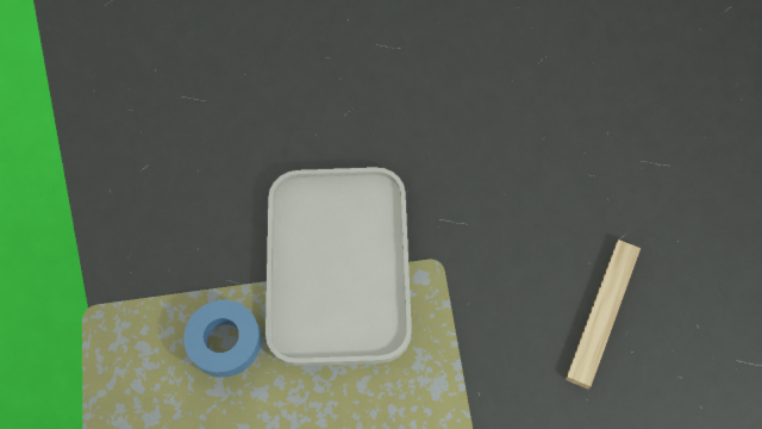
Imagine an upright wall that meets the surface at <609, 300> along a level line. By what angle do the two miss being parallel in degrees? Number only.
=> 90
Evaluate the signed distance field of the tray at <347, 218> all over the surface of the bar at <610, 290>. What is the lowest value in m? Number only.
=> 0.142
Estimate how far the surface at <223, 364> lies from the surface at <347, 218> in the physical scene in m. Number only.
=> 0.181
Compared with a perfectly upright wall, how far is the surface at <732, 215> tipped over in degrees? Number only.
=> 90
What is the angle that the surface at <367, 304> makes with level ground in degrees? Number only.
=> 0
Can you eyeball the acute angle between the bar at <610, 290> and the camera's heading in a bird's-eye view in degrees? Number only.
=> 27
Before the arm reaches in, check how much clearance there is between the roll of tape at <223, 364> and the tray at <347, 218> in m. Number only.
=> 0.005
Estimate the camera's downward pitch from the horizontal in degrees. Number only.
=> 66
